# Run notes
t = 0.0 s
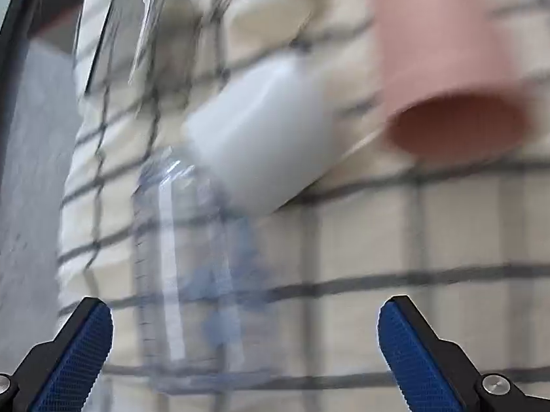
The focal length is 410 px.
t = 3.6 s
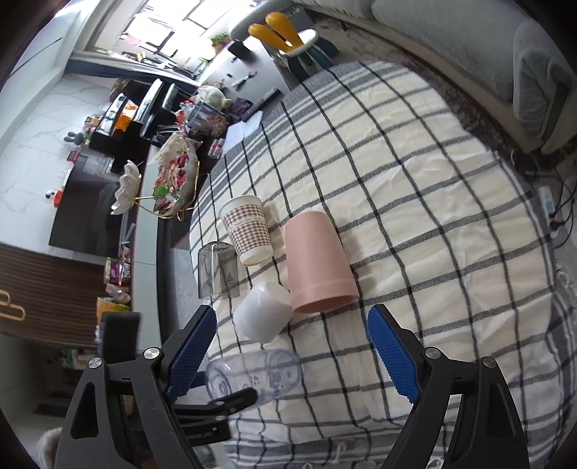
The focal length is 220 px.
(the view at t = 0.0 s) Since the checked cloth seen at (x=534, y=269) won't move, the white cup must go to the right in the image to meet it.
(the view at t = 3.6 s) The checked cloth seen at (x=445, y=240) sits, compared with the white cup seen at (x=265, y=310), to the right in the photo.
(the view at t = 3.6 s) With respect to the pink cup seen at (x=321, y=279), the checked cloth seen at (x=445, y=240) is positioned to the right in the frame.
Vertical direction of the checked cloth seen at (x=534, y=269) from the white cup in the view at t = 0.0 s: down
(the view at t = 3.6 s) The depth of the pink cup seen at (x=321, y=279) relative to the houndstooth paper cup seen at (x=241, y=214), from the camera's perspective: closer.
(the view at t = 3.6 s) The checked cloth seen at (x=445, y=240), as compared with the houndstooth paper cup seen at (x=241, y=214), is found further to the right in the image.
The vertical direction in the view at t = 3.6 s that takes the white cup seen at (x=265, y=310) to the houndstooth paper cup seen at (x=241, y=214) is up.
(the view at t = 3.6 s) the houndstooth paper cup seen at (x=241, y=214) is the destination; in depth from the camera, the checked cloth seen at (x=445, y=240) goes farther
